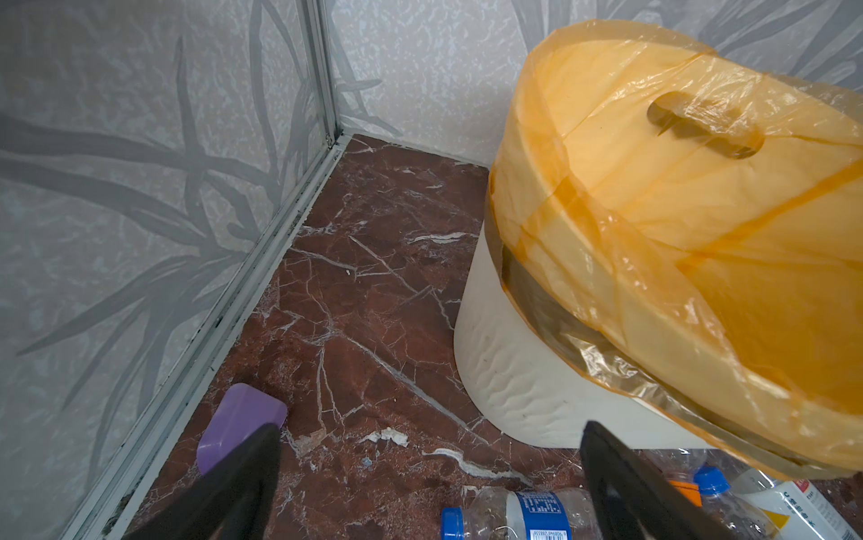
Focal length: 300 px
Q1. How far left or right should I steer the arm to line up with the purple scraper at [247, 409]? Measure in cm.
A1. About 19.2 centimeters left, I think.

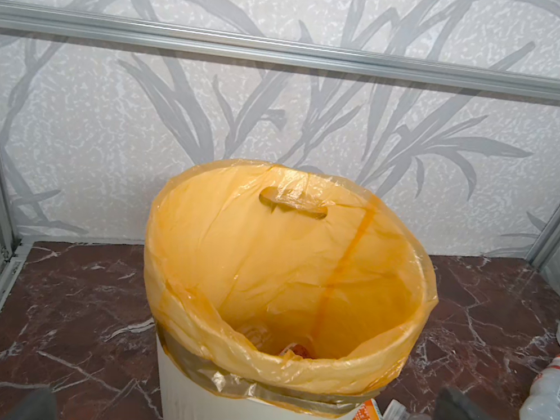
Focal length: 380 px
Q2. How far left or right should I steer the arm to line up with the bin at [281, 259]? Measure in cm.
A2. About 5.3 centimeters right, I think.

